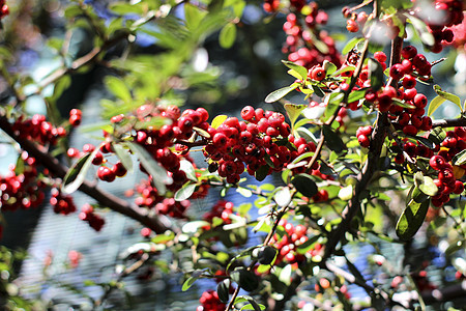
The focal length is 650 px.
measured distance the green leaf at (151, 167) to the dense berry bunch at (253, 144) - 0.058 metres.
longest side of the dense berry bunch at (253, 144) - 0.056 metres.
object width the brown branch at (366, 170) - 0.007 metres.
